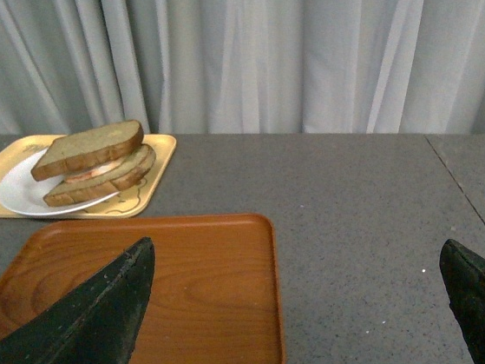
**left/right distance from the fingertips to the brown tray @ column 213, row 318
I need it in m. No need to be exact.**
Estimate: 0.06 meters left.

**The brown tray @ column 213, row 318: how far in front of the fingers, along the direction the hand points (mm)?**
Looks like 150 millimeters.

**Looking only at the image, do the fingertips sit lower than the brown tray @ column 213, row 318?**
No.

